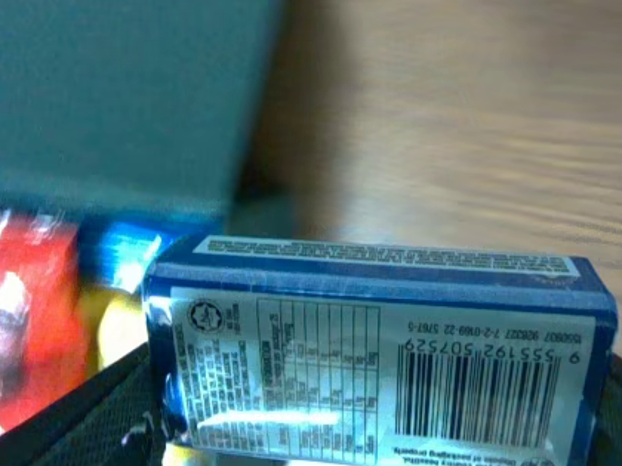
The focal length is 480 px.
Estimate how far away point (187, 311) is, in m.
0.077
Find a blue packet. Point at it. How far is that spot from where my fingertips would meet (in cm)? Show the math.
Where the fingertips would meet: pixel (357, 377), depth ~ 9.5 cm
Blue packet: pixel (384, 357), depth ~ 7.5 cm
Forward = object depth - fingertip depth = 7.5 - 9.5 = -2.0 cm
Right of the fingertips ~ 0.4 cm
Down from the fingertips ~ -1.1 cm
Distance = sqrt(forward**2 + right**2 + down**2) = sqrt((-2.0)**2 + 0.4**2 + (-1.1)**2) = 2.3 cm
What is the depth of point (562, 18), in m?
0.224
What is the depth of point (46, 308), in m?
0.219
